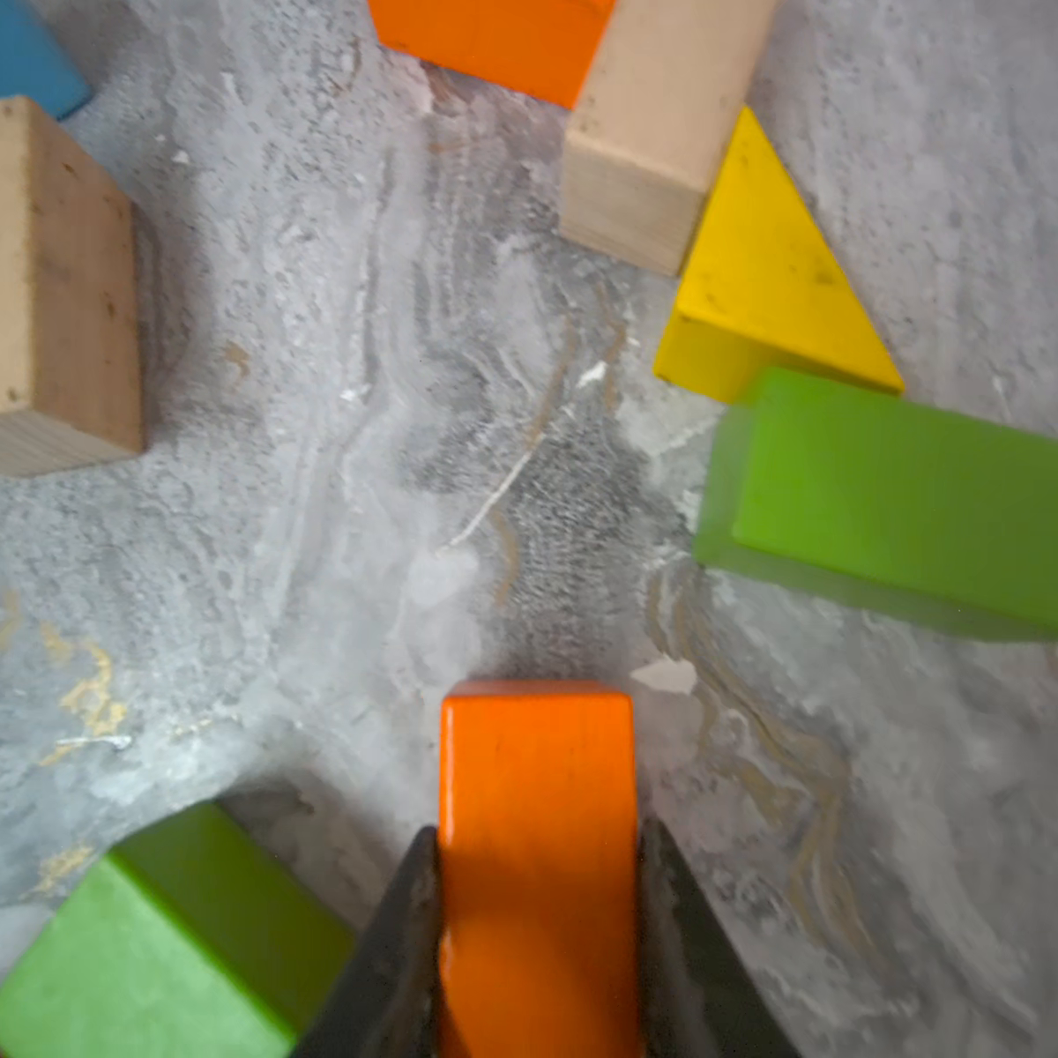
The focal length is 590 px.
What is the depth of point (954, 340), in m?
0.131
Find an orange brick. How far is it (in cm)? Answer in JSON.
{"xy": [540, 762], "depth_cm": 8.5}
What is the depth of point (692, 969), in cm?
6.5
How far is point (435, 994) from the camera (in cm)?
8.3
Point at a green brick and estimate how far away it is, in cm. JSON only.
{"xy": [916, 512], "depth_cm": 9.5}
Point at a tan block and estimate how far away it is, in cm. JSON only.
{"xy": [5, 346], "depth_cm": 10.3}
